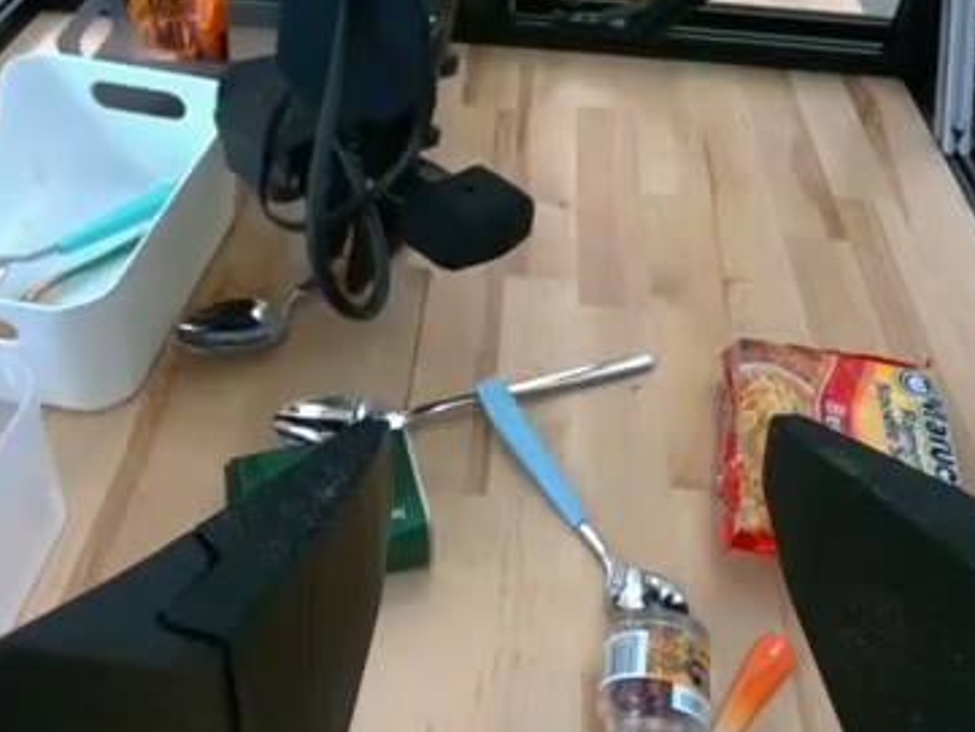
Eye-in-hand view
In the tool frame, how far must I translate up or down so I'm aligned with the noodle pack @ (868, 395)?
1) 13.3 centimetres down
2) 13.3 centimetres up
1
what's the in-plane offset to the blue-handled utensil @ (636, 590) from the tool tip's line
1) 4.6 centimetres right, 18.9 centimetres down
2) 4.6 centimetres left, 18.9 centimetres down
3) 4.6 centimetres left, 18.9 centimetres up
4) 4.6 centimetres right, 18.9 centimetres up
1
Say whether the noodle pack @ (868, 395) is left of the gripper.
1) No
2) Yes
1
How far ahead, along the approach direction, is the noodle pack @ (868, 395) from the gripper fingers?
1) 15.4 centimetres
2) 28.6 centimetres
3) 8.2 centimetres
2
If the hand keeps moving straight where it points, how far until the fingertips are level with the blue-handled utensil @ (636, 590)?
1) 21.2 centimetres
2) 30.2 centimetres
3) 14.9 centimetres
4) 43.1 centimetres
1
